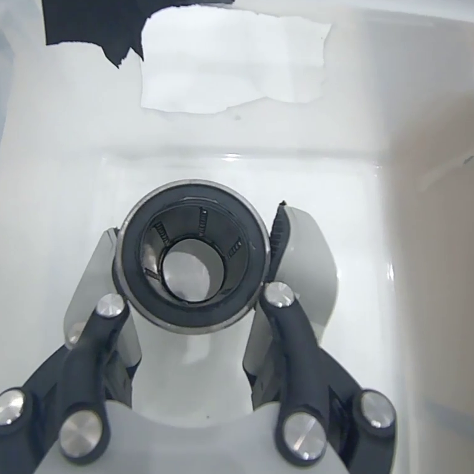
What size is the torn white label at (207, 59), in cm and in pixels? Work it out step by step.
Real size ≈ 7.0 cm
Endpoints: (145, 56), (323, 66)
Apparent size = √((323 − 145)² + (66 − 56)²) = 178 px
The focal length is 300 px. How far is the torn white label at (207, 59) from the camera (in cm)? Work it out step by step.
Distance from the camera = focal length × real size / apparent size = 300 × 7.0 / 178 = 11.8 cm
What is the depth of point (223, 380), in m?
0.155
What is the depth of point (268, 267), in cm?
10.2
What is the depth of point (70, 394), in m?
0.065
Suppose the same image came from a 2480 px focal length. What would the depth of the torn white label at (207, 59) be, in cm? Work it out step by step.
Distance from the camera = focal length × real size / apparent size = 2480 × 7.0 / 178 = 97.5 cm
